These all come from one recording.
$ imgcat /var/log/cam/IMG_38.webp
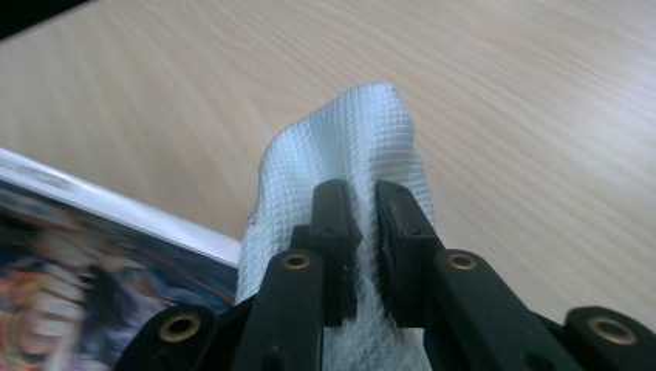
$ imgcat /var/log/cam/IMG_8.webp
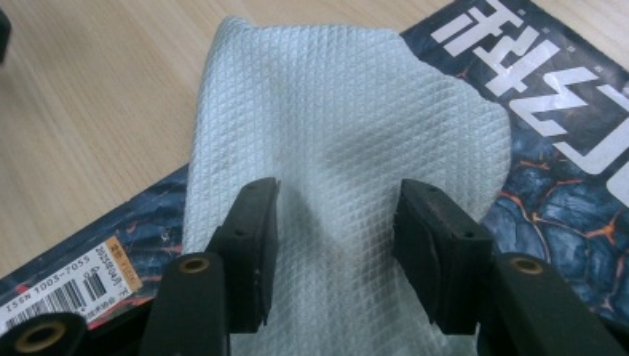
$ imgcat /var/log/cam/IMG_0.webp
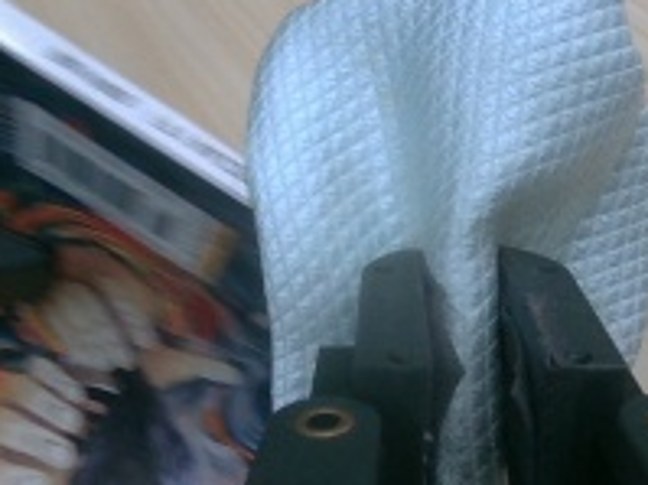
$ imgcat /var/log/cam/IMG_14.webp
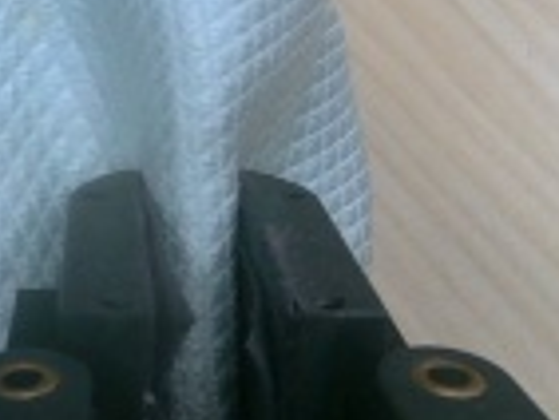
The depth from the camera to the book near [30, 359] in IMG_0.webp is 18.6 cm.
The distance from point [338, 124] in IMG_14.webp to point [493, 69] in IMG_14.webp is 13.8 cm.
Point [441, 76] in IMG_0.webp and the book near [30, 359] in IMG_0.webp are 13.8 cm apart.
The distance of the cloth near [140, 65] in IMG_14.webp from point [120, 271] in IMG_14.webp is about 2.6 cm.
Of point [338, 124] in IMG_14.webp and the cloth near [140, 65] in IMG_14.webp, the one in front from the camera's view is the cloth near [140, 65] in IMG_14.webp.
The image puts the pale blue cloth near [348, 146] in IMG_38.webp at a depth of 9.6 cm.
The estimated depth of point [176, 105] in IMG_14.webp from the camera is 9.1 cm.
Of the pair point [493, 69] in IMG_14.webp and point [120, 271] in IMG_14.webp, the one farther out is point [493, 69] in IMG_14.webp.
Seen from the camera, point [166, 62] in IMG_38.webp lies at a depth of 30.8 cm.
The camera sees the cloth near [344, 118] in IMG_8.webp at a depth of 9.6 cm.
